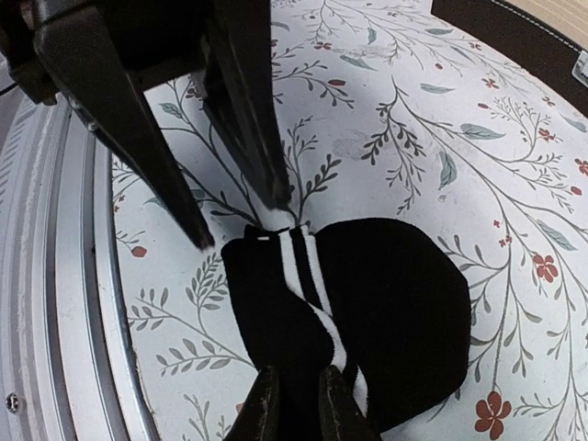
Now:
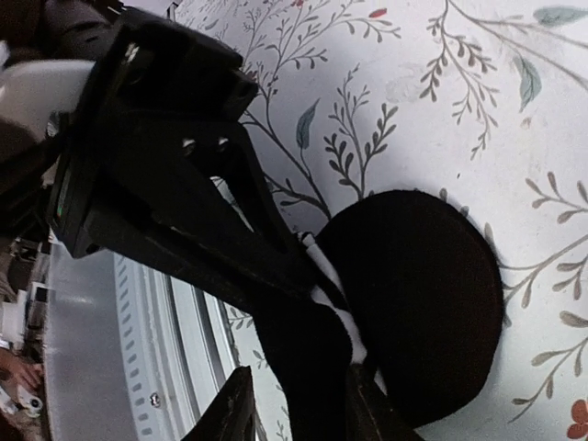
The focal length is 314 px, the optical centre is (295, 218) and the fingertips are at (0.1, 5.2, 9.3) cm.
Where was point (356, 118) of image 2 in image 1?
[302, 158]
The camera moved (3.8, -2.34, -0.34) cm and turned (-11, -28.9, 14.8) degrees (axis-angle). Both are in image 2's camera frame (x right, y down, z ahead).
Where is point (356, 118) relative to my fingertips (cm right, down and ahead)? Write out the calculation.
In image 1: (302, 158)
Lens distortion: small
Corrected for the turn = (302, 158) rotated by (11, 28.9, -14.8) degrees = (453, 54)
Disparity in x = 453 - 356 = 97 px
Pixels from centre = 453 - 295 = 158 px
Depth = (focal length * move right - pixels from centre * move ahead) / disparity = (314 * 3.8 - 158 * (-0.34)) / 97 = (1193.2 - (-53.72)) / 97 = 1246.92 / 97 = 12.9 cm
Right of the camera ~ 2.6 cm
Down from the camera ~ -4.3 cm
Offset = (right, down, depth) - fingertips = (2.6, -4.3, 12.9) - (0.1, 5.2, 9.3) = (2.5, -9.5, 3.6) cm
If I closed now, would that point be between the fingertips? no
